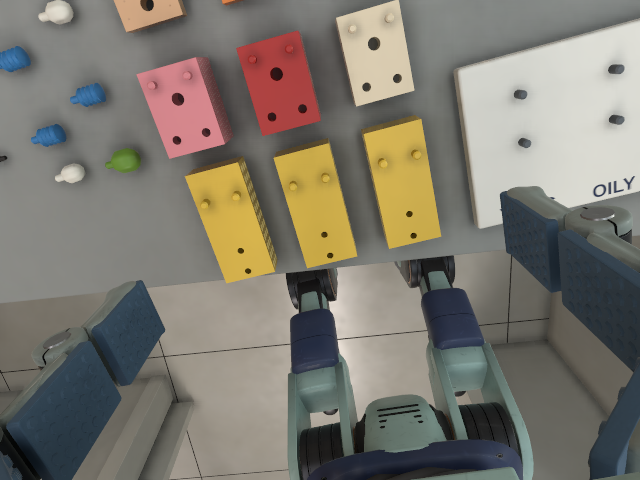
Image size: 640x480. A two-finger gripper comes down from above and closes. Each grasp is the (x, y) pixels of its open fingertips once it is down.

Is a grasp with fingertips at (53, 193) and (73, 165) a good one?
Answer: No

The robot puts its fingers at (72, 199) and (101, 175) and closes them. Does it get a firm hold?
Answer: No

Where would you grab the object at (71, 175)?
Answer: [[60, 157], [86, 190]]

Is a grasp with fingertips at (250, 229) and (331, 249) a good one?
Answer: No

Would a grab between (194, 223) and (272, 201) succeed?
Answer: Yes

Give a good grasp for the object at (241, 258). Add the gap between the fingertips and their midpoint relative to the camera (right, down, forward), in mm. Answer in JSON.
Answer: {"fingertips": [[202, 227], [271, 209]], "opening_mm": 77, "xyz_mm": [-88, -23, 464]}

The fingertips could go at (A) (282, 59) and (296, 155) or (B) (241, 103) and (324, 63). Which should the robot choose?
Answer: B

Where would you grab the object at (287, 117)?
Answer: [[242, 94], [322, 72]]

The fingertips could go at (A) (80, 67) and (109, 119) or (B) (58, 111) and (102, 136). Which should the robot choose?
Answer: A

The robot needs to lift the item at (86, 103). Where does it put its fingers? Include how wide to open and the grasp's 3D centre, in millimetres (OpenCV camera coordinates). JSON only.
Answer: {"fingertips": [[80, 74], [99, 115]], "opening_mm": 39, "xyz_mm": [-220, -138, 420]}

